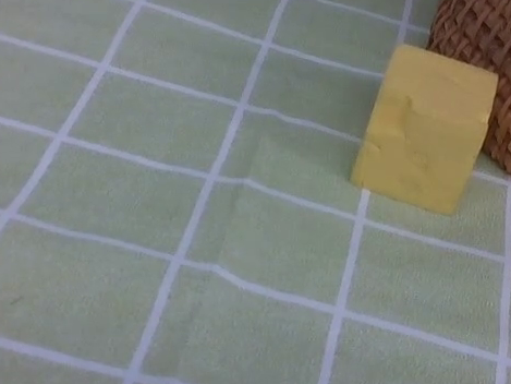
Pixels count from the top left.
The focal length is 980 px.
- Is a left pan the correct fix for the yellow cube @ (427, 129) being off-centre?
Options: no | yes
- no
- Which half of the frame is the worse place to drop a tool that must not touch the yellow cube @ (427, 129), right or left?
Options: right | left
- right
